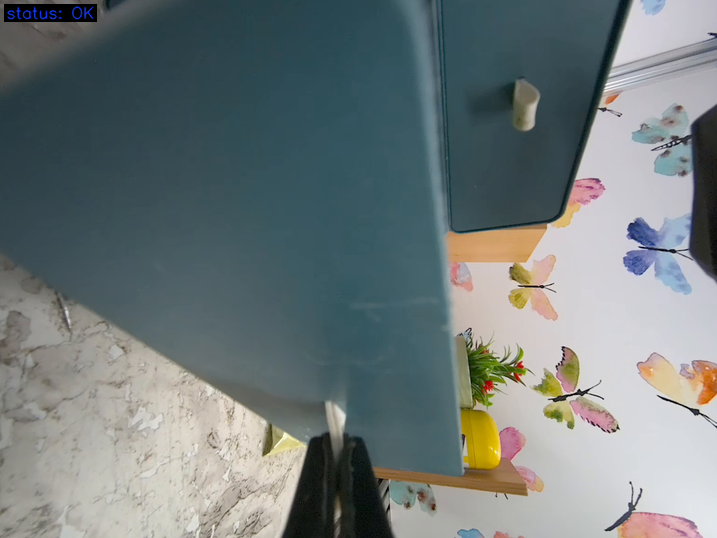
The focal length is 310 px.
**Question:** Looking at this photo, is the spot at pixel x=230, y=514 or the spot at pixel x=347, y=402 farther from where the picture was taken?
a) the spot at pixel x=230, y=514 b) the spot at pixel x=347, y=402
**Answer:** a)

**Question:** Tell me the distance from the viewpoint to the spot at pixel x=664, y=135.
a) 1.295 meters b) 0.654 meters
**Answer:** b)

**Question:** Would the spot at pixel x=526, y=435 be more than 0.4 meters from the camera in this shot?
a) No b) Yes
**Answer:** b)

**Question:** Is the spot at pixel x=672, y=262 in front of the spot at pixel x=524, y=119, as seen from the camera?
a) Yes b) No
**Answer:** b)

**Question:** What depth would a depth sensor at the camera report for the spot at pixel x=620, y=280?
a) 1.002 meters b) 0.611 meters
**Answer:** b)

